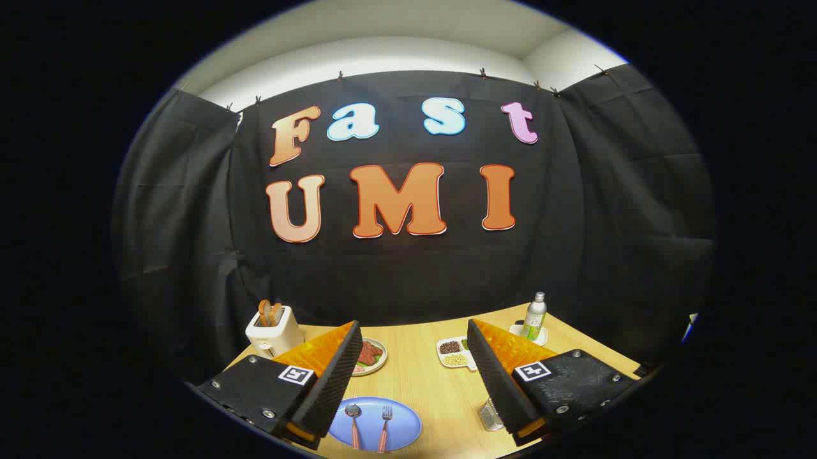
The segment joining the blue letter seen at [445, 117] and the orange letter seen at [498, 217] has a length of 20.6 in.
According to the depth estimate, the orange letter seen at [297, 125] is 27.2 in from the camera.
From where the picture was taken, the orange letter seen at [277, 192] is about 28.8 in away.
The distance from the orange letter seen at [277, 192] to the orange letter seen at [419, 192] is 23.6 in.
